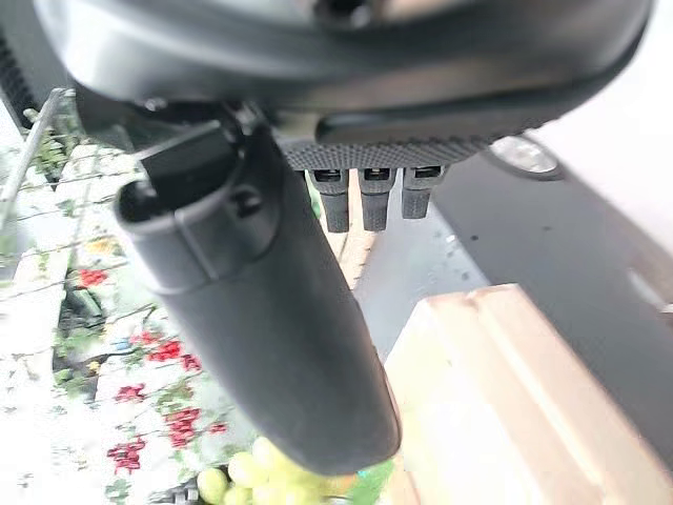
Are the camera and the point at <279, 59> separated by more than 0.1 m?
No.
Are the camera and the point at <599, 386> separated by more than 0.14 m?
Yes.
Are the camera and the point at <542, 116> separated by more than 0.033 m?
Yes.
Are the camera and the point at <198, 54> separated by more than 0.02 m?
Yes.
